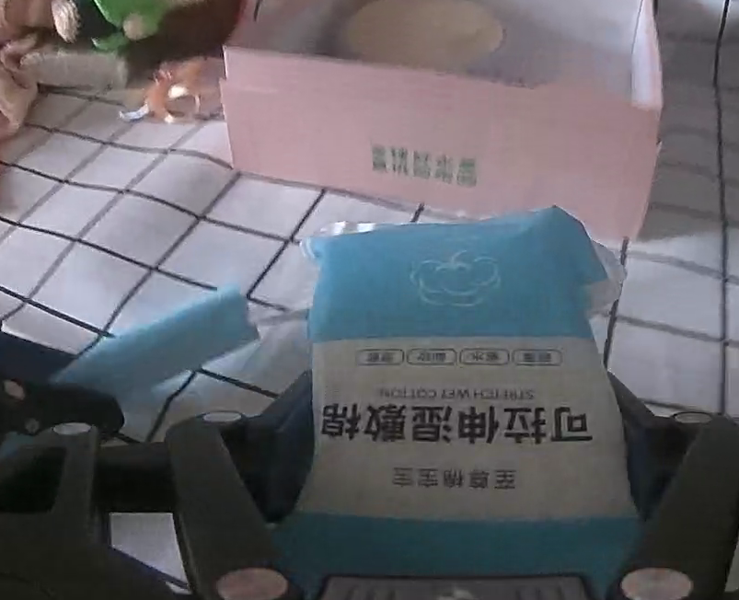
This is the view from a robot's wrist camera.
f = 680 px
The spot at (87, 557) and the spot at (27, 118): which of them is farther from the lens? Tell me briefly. The spot at (27, 118), I'd say.
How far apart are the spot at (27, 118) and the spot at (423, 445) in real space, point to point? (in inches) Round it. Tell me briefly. 15 inches
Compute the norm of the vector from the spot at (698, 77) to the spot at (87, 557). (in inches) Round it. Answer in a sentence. My estimate is 18 inches.
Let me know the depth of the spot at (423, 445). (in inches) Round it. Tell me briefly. Maybe 4 inches.
